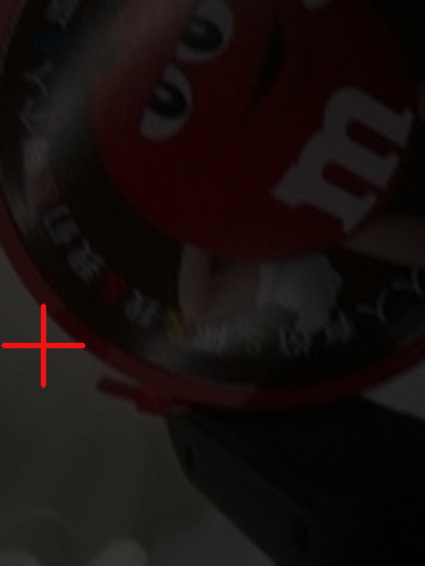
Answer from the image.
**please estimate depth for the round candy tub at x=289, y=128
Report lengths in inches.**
3.2

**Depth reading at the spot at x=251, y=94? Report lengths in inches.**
3.1

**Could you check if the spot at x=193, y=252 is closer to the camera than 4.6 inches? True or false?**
true

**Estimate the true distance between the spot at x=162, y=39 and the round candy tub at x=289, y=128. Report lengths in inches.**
0.7

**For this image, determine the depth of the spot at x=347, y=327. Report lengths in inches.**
3.3

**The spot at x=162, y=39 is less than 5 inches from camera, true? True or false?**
true

